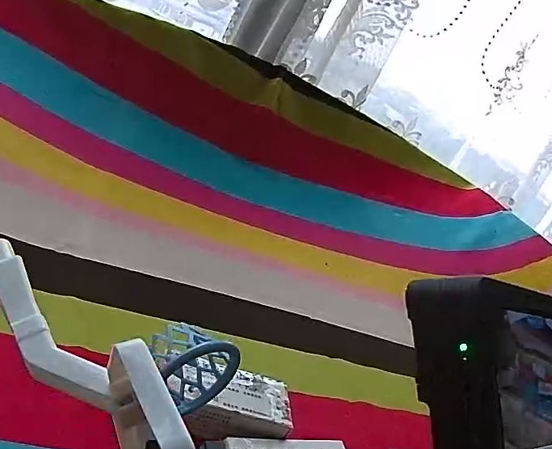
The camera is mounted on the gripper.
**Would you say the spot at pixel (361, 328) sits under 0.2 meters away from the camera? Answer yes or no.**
no

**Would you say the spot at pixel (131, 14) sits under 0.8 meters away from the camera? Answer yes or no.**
yes

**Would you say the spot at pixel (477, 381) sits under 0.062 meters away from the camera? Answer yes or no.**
no

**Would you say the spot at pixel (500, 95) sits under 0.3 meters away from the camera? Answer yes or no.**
no

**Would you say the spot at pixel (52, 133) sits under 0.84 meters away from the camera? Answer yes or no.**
yes

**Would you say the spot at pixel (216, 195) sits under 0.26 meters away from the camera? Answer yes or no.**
no

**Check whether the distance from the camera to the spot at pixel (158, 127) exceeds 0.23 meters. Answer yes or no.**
yes

